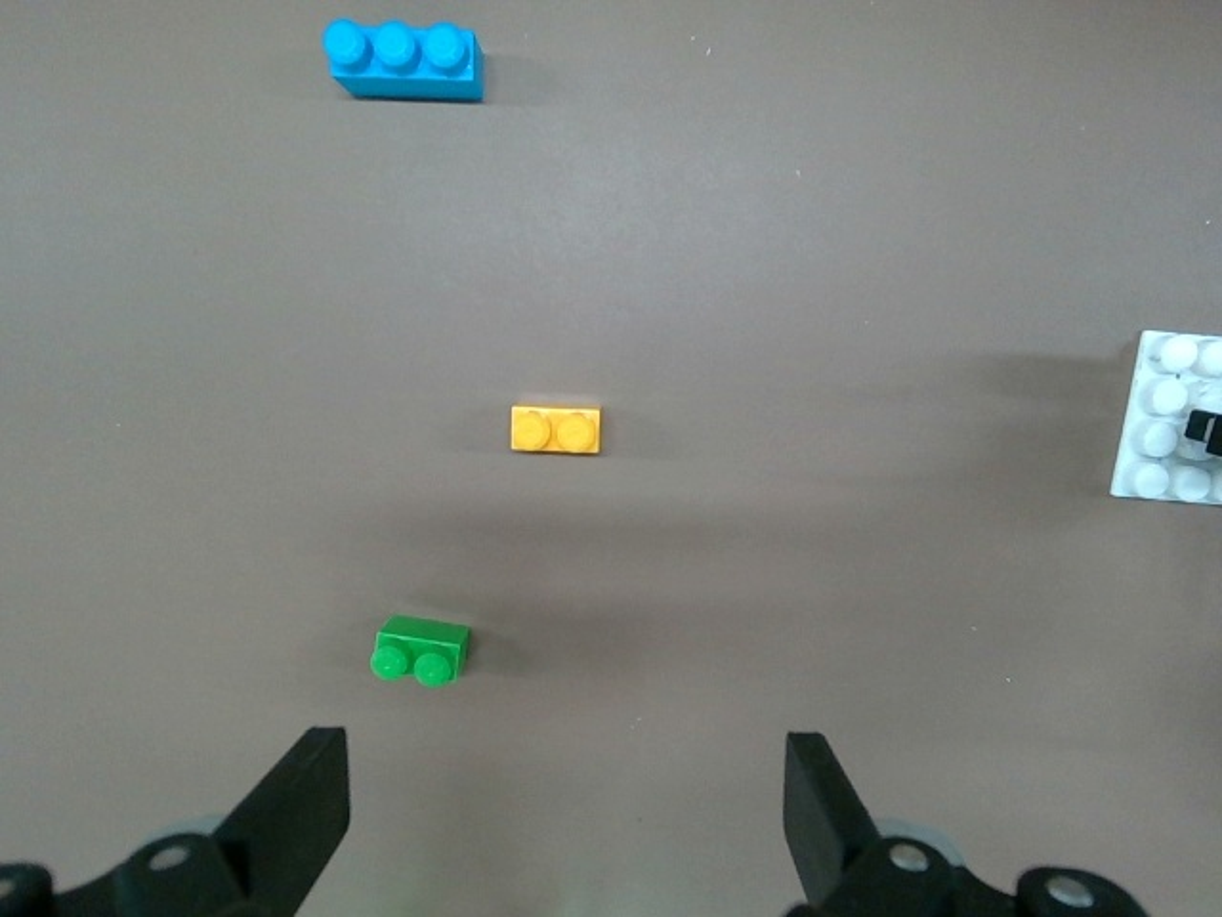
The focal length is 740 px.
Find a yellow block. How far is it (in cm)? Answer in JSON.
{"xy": [569, 430], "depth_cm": 52.5}
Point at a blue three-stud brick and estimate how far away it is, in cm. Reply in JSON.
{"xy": [392, 58], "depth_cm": 45.0}
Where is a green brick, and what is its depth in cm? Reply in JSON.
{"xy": [417, 648], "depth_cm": 54.1}
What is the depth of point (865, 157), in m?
0.518
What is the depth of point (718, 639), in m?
0.588
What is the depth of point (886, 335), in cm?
54.2
